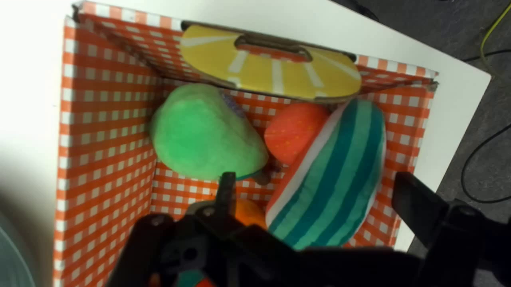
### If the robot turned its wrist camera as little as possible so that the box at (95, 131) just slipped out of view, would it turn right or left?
right

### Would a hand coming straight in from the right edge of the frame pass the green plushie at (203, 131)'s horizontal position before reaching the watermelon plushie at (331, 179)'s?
no

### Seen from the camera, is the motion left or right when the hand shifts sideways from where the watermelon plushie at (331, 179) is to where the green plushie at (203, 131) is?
left

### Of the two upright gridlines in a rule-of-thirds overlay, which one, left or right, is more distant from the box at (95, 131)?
right

